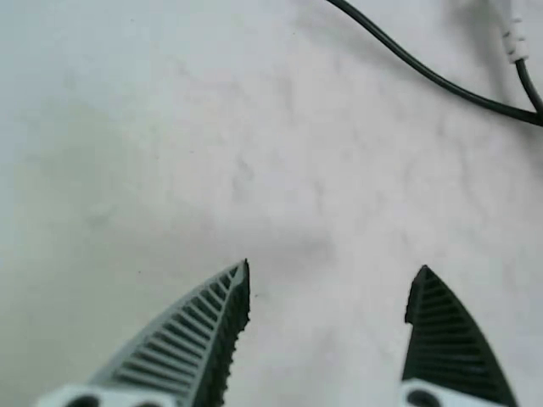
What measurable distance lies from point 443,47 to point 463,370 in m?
0.139

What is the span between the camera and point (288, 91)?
0.178m

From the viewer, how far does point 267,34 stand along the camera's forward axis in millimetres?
182

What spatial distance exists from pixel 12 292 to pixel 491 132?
23.4cm

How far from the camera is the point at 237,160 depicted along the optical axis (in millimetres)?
178

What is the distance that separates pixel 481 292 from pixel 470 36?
109mm

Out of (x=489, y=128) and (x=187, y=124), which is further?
(x=187, y=124)

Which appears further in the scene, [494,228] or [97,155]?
[97,155]

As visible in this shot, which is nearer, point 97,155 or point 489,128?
point 489,128

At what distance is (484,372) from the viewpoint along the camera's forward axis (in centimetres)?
8.1

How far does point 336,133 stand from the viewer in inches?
6.77

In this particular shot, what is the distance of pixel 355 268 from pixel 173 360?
9.8 centimetres

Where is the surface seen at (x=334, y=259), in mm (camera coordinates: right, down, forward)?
(27, 25, 166)

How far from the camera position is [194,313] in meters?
0.099

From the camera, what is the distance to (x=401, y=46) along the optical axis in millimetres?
171

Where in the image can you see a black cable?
(425, 71)

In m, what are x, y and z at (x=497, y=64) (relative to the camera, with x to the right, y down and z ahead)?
(0.096, -0.059, 0.164)

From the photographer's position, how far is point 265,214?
0.173 metres
